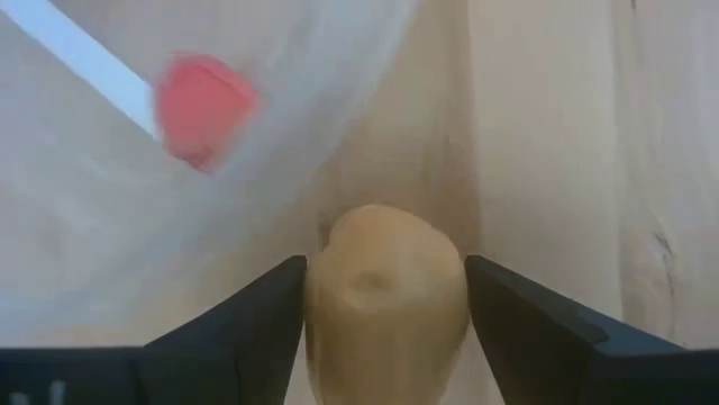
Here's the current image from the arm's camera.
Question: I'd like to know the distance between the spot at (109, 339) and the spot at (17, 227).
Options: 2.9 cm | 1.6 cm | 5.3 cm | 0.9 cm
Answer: 5.3 cm

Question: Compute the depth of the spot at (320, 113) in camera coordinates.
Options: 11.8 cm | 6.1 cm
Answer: 11.8 cm

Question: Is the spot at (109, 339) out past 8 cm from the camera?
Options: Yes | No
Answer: Yes

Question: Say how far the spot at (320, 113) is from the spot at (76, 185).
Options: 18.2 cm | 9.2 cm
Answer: 9.2 cm

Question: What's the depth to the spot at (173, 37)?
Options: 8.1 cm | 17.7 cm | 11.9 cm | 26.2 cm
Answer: 11.9 cm

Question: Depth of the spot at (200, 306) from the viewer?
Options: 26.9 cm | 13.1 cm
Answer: 13.1 cm

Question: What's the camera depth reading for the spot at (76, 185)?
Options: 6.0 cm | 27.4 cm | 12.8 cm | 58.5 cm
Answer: 12.8 cm

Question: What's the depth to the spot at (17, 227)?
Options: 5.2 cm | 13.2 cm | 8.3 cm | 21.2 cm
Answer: 13.2 cm

